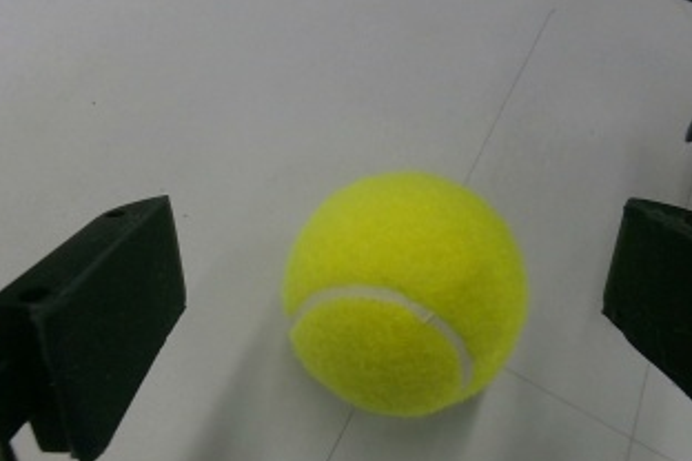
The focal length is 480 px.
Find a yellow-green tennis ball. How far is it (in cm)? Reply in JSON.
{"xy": [404, 293], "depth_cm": 10.5}
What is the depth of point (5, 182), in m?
0.160
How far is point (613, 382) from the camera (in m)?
0.176
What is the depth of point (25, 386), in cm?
6.2
